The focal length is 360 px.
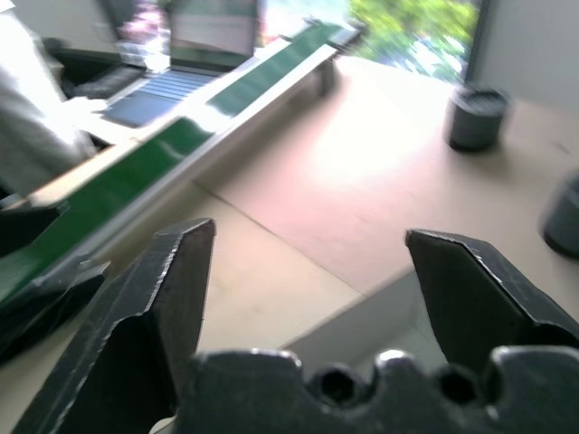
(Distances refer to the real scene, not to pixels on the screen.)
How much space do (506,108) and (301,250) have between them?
0.880ft

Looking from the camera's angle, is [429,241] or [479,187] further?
[479,187]

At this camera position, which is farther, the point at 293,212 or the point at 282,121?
the point at 282,121

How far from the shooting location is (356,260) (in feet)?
1.144

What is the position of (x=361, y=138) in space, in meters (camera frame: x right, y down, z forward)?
(0.101, -0.103, 0.473)

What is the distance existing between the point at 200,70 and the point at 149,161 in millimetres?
558

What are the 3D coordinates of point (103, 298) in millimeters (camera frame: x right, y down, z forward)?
(-32, 15, 63)

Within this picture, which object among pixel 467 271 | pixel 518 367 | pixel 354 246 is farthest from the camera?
pixel 354 246

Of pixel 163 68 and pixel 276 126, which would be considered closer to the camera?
pixel 276 126

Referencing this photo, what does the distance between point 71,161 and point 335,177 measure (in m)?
0.608

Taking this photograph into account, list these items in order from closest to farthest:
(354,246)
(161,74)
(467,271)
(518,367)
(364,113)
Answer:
1. (518,367)
2. (467,271)
3. (354,246)
4. (364,113)
5. (161,74)

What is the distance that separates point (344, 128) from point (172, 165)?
0.805 ft

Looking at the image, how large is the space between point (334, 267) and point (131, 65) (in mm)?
874

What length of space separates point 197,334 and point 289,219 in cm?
31.9

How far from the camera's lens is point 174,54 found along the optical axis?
87.4 centimetres

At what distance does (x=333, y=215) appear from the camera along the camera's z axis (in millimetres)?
392

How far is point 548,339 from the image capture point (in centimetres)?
6.1

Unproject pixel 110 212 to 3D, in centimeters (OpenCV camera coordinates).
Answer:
(-16.0, -0.3, 32.6)

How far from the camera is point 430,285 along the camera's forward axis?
0.304 ft

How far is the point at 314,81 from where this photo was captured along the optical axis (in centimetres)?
58.5

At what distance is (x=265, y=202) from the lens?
0.422m

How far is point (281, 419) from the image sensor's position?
1.76 inches

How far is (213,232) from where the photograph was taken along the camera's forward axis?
0.104 m
